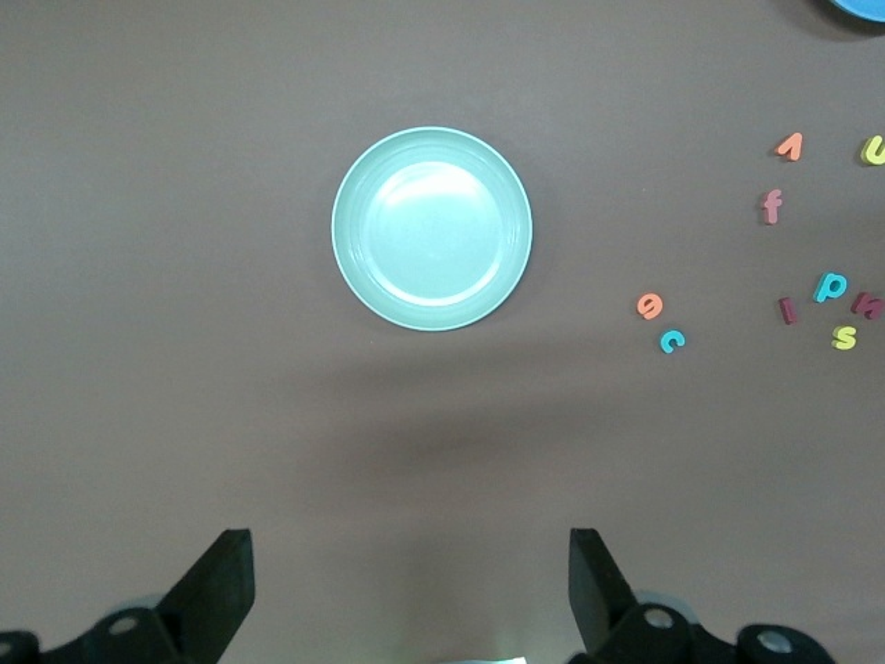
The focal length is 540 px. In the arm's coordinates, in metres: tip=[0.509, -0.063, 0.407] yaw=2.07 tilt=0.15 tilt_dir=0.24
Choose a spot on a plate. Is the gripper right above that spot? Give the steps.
Plate: pixel (432, 213)
Going straight down, the gripper lands at: (451, 309)
Offset right in the image ≈ -0.018 m
Offset up in the image ≈ 0.096 m
Image right, in the arm's axes = (cos(yaw), sin(yaw)) = (cos(2.07), sin(2.07)) = (-0.479, 0.878)
Image up, in the arm's axes = (-sin(yaw), cos(yaw)) = (-0.878, -0.479)
Move = offset right · image right + offset up · image up = -0.018 · (-0.479, 0.878) + 0.096 · (-0.878, -0.479) = (-0.076, -0.062) m
Target = tip + move = (0.509, -0.063) + (-0.076, -0.062) = (0.433, -0.125) m
Length of the move = √((-0.076)² + (-0.062)²) = 0.098 m
Lined up (within 0.02 m)? 0.098 ≥ 0.02, so no
